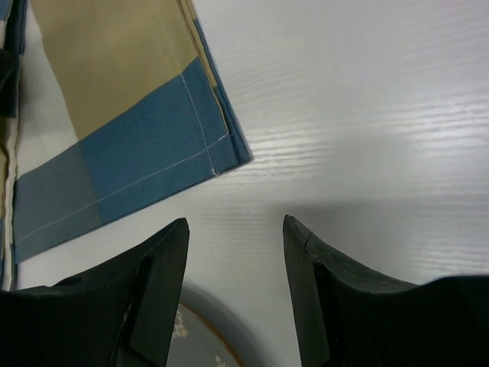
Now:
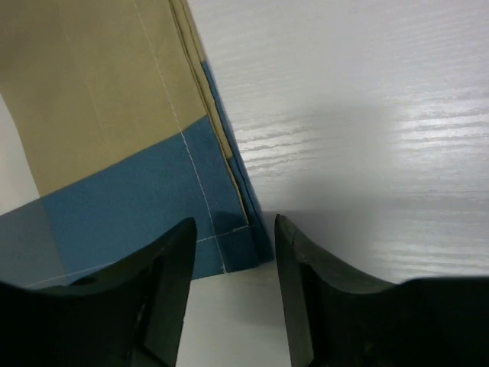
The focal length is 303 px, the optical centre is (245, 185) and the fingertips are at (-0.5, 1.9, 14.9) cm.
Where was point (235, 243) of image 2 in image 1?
[220, 150]
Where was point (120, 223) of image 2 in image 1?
[138, 151]
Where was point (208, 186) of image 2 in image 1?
[200, 111]
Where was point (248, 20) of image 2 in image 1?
out of view
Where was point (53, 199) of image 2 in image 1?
[87, 141]
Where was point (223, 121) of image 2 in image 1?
[209, 60]
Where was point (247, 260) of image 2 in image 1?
[230, 161]
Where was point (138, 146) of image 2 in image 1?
[150, 88]
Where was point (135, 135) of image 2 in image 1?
[148, 80]
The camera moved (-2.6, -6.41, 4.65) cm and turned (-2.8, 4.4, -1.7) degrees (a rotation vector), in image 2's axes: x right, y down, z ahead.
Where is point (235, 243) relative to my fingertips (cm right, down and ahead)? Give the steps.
In image 1: (220, 150)
Lens distortion: small
Without the rotation = (220, 150) rotated by (2.8, -4.4, 1.7) degrees = (197, 133)
Parallax in y = 133 − 243 = -110 px
Pixels from centre = 133 − 185 = -52 px
Depth = (focal length × move down − pixels from centre × move ahead) ÷ parallax = (303 × (-6.41) − (-52) × 4.65) ÷ (-110) = (-1942.23 − (-241.8)) ÷ (-110) = -1700.43 ÷ (-110) = 15.5 cm
Right of the camera = (x − centre x) × depth ÷ focal length = (235 − 245) × 15.5 ÷ 303 = -0.5 cm
Down from the camera = (y − centre y) × depth ÷ focal length = (243 − 185) × 15.5 ÷ 303 = 3.0 cm
From the fingertips = (right, down, depth) − fingertips = (-0.5, 3.0, 15.5) − (-0.5, 1.9, 14.9) = (0.0, 1.1, 0.6) cm
Is that point where the fingertips would close? maybe
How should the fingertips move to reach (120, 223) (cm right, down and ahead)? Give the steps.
In image 1: (138, 151)
Lens distortion: small
Without the rotation = (138, 151) rotated by (2.8, -4.4, 1.7) degrees = (112, 131)
Parallax in y = 131 − 223 = -92 px
Pixels from centre = 131 − 185 = -54 px
Depth = (focal length × move down − pixels from centre × move ahead) ÷ parallax = (303 × (-6.41) − (-54) × 4.65) ÷ (-92) = (-1942.23 − (-251.1)) ÷ (-92) = -1691.13 ÷ (-92) = 18.4 cm
Right of the camera = (x − centre x) × depth ÷ focal length = (120 − 245) × 18.4 ÷ 303 = -7.6 cm
Down from the camera = (y − centre y) × depth ÷ focal length = (223 − 185) × 18.4 ÷ 303 = 2.3 cm
From the fingertips = (right, down, depth) − fingertips = (-7.6, 2.3, 18.4) − (-0.5, 1.9, 14.9) = (-7.1, 0.4, 3.5) cm
Is that point where the fingertips would close? no
